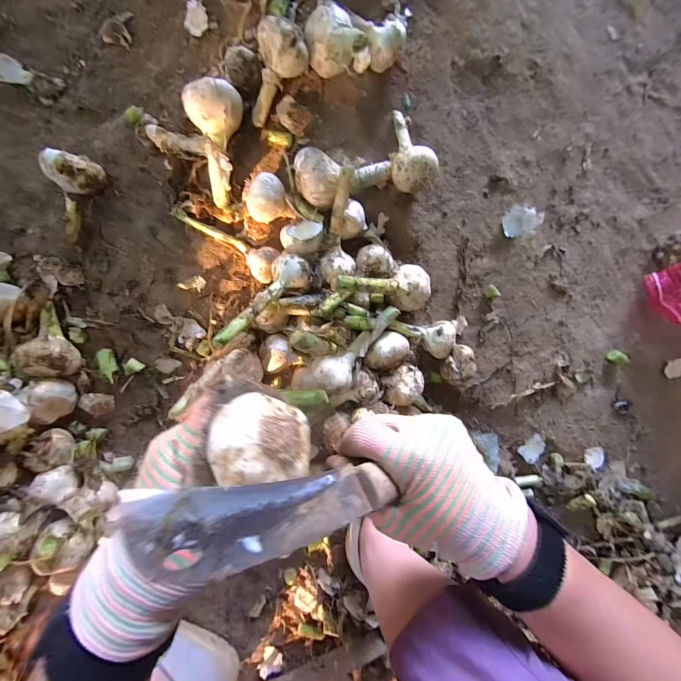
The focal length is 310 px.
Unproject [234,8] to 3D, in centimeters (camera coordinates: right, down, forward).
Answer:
(-13.5, -42.5, 39.1)

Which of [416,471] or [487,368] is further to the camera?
[487,368]

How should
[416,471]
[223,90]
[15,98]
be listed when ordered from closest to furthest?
[416,471] → [223,90] → [15,98]

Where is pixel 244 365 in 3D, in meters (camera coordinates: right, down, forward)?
(-0.113, 0.029, 0.359)

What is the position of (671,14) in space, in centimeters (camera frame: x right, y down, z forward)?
(44.8, -44.2, 41.4)

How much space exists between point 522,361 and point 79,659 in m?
0.495

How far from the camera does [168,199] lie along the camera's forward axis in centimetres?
40.0

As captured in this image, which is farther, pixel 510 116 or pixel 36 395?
pixel 510 116

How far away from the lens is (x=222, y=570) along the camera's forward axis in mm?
108

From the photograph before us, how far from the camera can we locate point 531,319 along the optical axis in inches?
16.88

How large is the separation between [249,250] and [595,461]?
566 mm

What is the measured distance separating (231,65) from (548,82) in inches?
16.11

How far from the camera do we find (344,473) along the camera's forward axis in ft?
0.585

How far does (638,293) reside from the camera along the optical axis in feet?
1.446

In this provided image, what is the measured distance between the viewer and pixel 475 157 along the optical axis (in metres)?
0.412

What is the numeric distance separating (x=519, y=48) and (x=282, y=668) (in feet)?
3.015

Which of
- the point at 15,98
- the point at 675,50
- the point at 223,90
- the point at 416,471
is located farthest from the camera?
the point at 675,50

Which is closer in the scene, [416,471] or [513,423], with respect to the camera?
[416,471]

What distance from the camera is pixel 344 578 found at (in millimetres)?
424

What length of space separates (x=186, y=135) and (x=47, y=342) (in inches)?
12.41

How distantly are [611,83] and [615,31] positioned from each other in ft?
0.217

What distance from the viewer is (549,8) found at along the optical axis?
15.68 inches

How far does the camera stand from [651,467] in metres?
0.459
